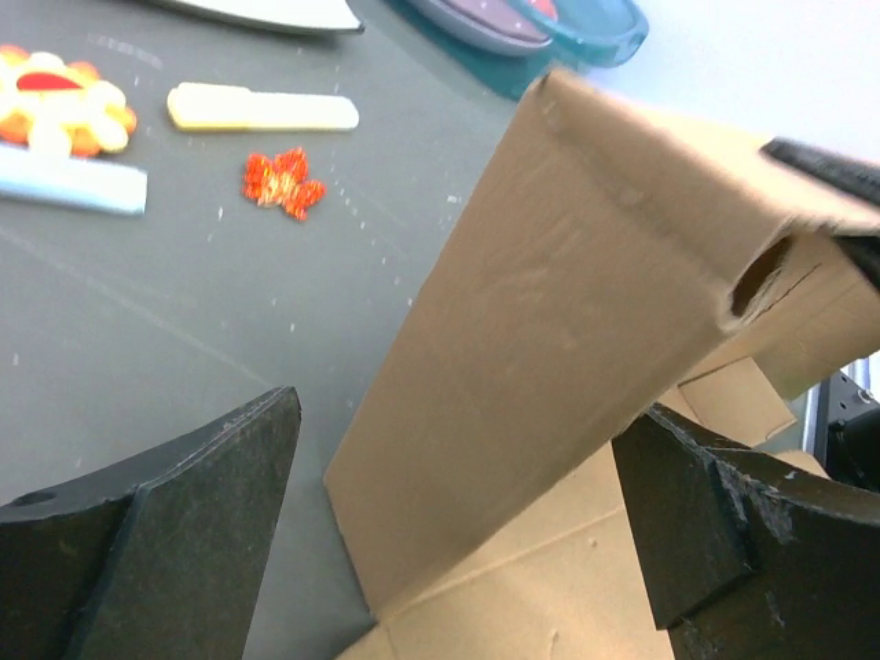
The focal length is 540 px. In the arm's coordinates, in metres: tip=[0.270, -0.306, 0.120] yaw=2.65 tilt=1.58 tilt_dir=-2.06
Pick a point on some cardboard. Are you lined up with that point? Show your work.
Cardboard: pixel (630, 257)
Where the gripper would land if it went straight down: (450, 400)
Error right in the image ~ 0.003 m
Error up in the image ~ -0.012 m (measured in the arm's xy plane; from this camera angle, the point appears above the landing spot)
Image right, in the arm's axes = (cos(yaw), sin(yaw)) = (cos(2.65), sin(2.65)) = (-0.882, 0.472)
Image up, in the arm's axes = (-sin(yaw), cos(yaw)) = (-0.472, -0.882)
Move = error right * image right + error up * image up = 0.003 * (-0.882, 0.472) + (-0.012) * (-0.472, -0.882) = (0.003, 0.012) m
Goal = tip + move = (0.270, -0.306) + (0.003, 0.012) = (0.273, -0.294) m
Length of the move = sqrt(0.003**2 + 0.012**2) = 0.012 m
Lined up (within 0.02 m)? 0.012 < 0.02, so yes
